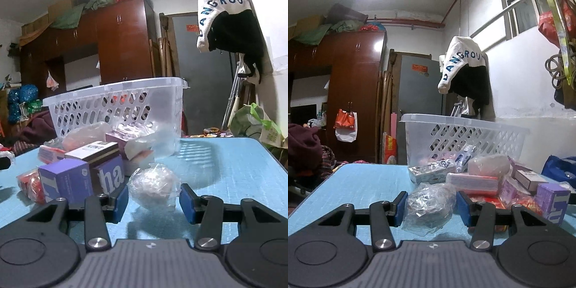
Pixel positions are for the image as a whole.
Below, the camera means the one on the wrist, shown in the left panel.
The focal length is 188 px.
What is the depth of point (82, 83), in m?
3.134
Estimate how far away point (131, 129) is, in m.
0.263
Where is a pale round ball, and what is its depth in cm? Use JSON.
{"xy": [154, 188], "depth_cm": 12.3}
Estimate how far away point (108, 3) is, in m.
2.183
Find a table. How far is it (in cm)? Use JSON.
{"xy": [244, 171], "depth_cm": 23.1}
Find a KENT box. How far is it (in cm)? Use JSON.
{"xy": [92, 151], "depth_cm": 19.4}
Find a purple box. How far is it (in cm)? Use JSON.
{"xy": [66, 179], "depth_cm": 14.7}
